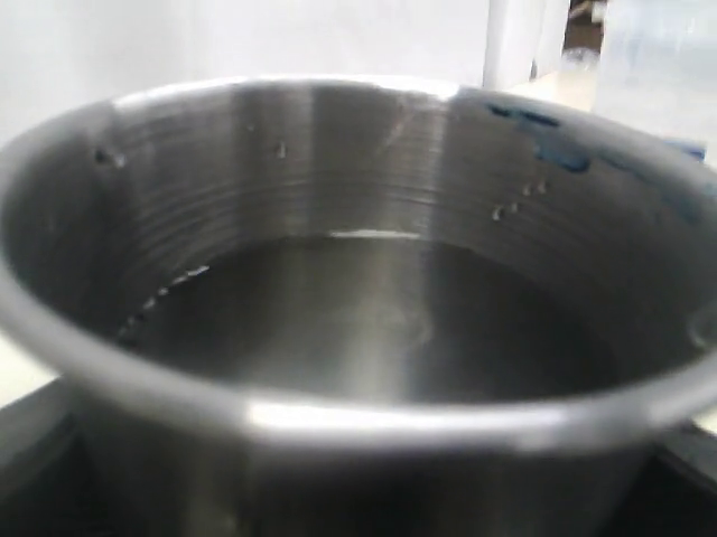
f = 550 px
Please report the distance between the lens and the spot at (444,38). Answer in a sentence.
The spot at (444,38) sits about 65.1 centimeters away.
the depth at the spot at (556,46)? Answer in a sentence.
I'd say 86.2 centimeters.
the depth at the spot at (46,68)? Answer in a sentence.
It's roughly 33.4 centimeters from the lens.
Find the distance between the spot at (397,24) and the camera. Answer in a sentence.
It's about 58.2 centimeters away.
